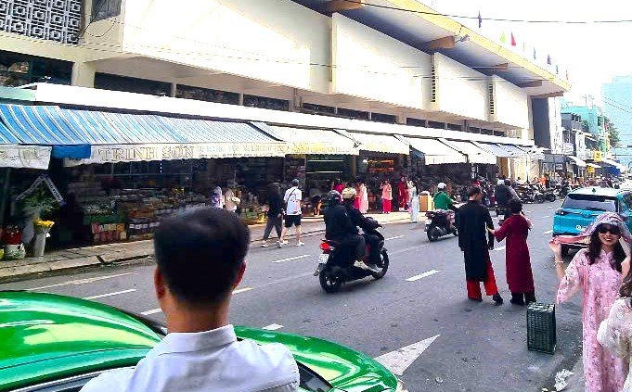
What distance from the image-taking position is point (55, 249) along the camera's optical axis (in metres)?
12.0

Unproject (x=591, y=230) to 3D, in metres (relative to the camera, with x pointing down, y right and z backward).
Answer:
(0.23, 1.86, -2.99)

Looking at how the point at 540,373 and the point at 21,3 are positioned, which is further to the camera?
the point at 21,3

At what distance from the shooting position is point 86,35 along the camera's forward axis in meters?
12.5

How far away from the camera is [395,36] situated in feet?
76.5

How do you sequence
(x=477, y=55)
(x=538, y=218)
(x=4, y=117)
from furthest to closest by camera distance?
(x=477, y=55) > (x=538, y=218) > (x=4, y=117)

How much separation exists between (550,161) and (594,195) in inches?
1204

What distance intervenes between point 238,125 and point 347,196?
673 cm

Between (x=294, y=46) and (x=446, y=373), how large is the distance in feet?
46.7

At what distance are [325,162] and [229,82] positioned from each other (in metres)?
5.50

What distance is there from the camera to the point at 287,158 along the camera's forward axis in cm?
1774

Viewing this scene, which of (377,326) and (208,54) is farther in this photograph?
(208,54)

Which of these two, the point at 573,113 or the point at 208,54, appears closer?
the point at 208,54

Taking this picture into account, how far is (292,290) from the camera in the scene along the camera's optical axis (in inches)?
292

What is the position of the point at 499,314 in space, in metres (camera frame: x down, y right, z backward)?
(1.42, 2.26, -5.73)

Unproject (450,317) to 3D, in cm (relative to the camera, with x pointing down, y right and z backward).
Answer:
(142, 164, -571)

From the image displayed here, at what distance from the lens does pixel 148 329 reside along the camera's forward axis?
2.38 meters

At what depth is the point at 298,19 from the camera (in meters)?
16.8

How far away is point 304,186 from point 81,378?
17241 mm

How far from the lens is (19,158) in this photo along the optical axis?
30.5 ft

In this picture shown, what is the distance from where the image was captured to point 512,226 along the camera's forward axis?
5537 millimetres

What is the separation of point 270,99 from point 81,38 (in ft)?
21.6

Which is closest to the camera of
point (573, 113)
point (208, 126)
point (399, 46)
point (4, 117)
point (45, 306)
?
point (45, 306)
